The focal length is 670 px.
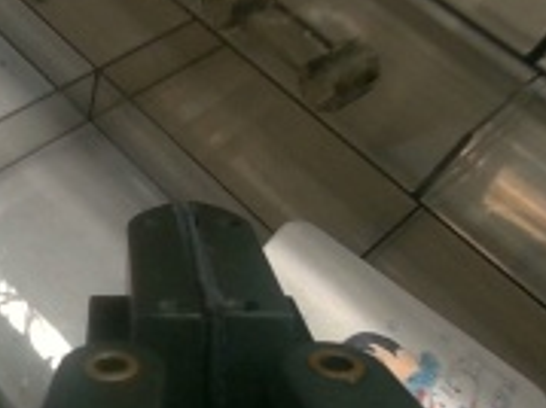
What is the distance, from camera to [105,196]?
15.7 centimetres

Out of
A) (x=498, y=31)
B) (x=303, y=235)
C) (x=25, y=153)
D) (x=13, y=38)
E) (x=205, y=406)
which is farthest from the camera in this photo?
(x=13, y=38)

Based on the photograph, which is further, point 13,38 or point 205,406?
point 13,38

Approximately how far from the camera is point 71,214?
15.0cm

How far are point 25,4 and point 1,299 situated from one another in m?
0.093

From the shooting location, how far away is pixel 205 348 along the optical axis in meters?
0.074

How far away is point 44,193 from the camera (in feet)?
0.496

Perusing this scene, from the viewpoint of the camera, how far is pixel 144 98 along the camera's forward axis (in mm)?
168

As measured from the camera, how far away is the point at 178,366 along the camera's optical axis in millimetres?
74

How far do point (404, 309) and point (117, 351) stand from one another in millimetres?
74

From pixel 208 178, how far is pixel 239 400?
0.313 feet

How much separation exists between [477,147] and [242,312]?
6.3cm

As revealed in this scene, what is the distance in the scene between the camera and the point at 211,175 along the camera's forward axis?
164 millimetres

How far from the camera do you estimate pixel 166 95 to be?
0.163 m

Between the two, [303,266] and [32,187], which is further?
[32,187]

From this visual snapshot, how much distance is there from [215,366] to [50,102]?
117mm

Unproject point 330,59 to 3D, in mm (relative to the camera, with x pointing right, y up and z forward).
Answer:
(10, 26, 124)

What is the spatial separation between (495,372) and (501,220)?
27 millimetres

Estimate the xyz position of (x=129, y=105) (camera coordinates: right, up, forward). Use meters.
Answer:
(-0.038, 0.026, 0.172)

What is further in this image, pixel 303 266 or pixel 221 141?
pixel 221 141

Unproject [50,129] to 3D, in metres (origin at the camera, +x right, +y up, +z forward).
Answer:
(-0.057, 0.019, 0.163)

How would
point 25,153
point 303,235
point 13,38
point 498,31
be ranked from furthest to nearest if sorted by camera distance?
point 13,38
point 25,153
point 303,235
point 498,31

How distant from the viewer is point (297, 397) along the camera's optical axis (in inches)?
2.58
